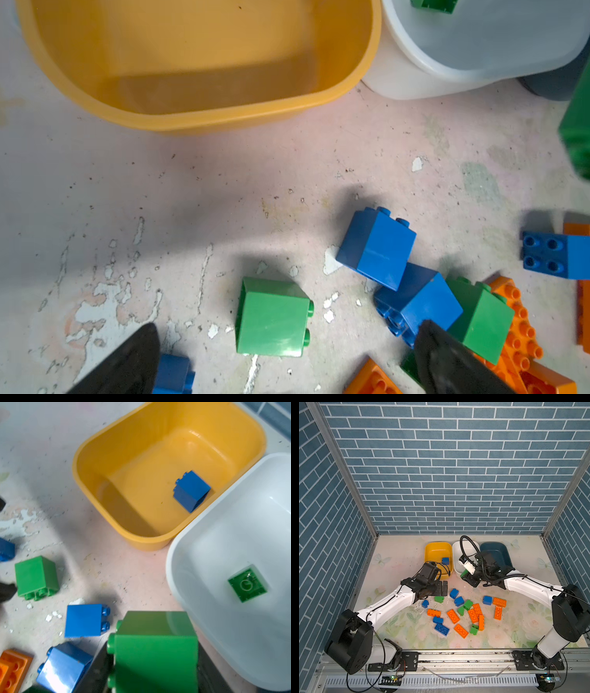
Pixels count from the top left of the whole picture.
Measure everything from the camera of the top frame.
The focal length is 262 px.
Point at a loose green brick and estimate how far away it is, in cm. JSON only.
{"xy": [272, 317], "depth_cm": 14.9}
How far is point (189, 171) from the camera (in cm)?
17.8
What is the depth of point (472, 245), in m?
0.223
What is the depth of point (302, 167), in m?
0.195
